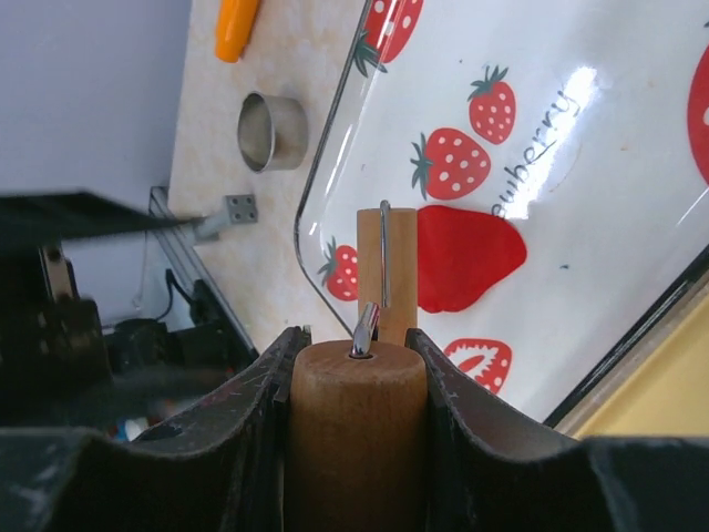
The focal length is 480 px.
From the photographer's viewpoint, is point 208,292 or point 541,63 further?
point 208,292

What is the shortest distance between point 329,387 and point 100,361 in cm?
17.3

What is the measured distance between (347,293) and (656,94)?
0.864ft

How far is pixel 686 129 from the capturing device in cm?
20.3

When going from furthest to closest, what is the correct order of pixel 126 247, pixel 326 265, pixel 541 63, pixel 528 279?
pixel 126 247 → pixel 326 265 → pixel 528 279 → pixel 541 63

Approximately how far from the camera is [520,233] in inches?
10.75

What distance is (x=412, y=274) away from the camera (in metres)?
0.234

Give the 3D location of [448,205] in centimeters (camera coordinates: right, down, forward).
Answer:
(6.1, -3.9, 31.1)

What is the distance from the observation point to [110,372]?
0.743ft

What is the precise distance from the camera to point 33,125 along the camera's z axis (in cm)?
62.4

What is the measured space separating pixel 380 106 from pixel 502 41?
0.104 metres

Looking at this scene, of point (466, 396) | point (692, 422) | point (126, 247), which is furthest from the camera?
point (126, 247)

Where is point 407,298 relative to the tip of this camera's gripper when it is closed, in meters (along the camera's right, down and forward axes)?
(0.024, -0.006, 0.084)

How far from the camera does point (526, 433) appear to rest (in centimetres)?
7.1

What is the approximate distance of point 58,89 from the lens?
612mm

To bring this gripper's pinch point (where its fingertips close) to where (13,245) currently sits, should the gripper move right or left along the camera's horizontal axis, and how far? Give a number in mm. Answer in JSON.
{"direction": "left", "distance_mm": 121}

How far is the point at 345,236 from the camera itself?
400 millimetres

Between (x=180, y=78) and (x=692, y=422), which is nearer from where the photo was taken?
(x=692, y=422)

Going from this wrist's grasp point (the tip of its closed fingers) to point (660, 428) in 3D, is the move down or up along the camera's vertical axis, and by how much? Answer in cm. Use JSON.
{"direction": "down", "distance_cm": 5.8}

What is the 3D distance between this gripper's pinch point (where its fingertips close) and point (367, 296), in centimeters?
9.1

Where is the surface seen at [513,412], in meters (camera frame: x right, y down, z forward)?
(0.028, 0.025, 0.082)

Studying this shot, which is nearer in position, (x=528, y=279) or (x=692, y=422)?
(x=692, y=422)

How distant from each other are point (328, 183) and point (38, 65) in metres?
0.434

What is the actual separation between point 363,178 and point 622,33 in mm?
198

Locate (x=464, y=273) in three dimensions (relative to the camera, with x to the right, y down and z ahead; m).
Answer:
(0.072, 0.005, 0.308)

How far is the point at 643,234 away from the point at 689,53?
80mm

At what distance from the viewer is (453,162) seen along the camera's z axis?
0.996 feet
